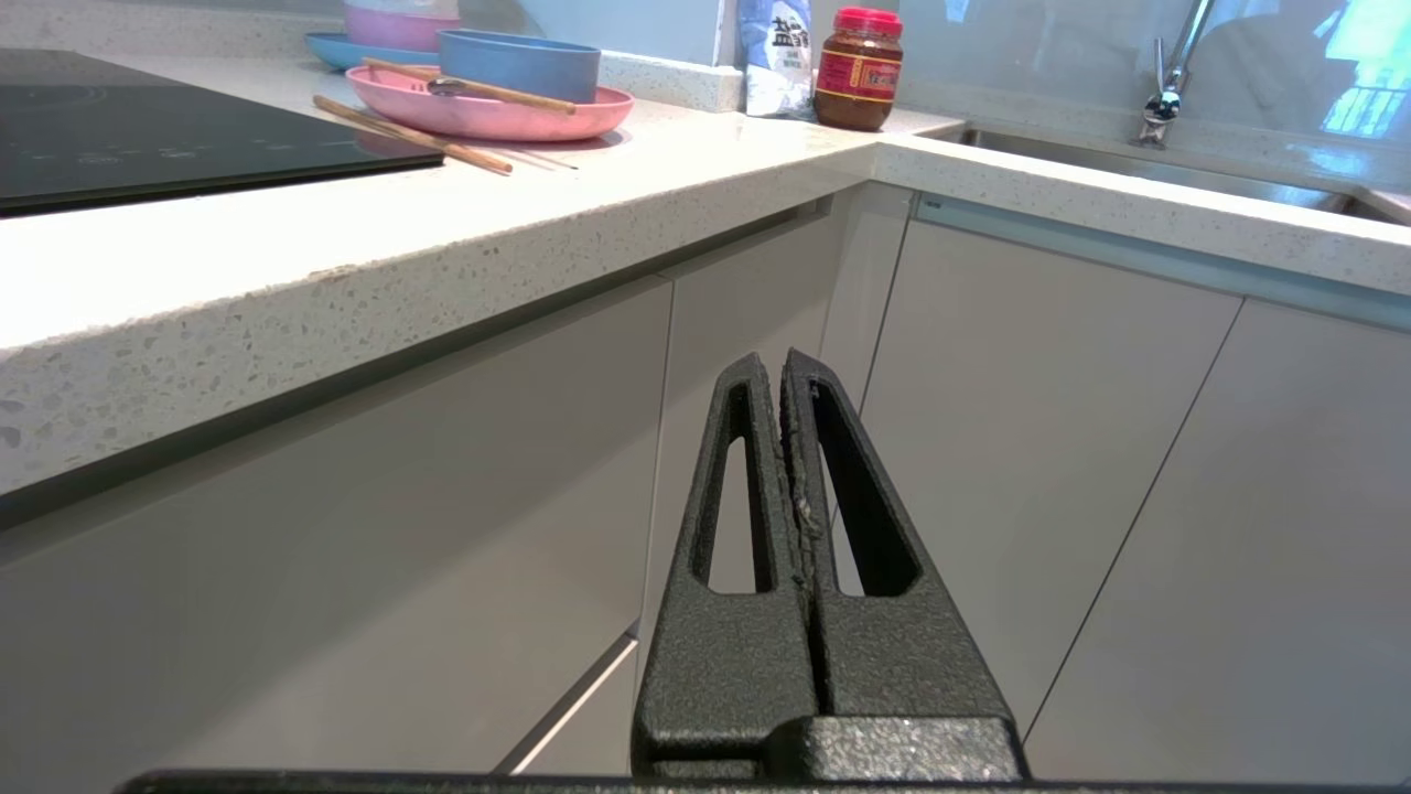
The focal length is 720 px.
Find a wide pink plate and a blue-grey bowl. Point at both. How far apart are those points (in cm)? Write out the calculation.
Wide pink plate: pixel (472, 117), depth ≈ 45.9 cm
Blue-grey bowl: pixel (531, 64), depth ≈ 48.0 cm
Offset across the image ≈ 5.5 cm
Depth offset = 48.0 − 45.9 = 2.1 cm
Total distance = √(offset across the image² + depth offset²) = √(5.5² + 2.1²) = 5.9 cm
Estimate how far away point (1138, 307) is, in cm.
67.8
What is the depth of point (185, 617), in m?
0.271
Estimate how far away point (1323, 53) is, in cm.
93.4
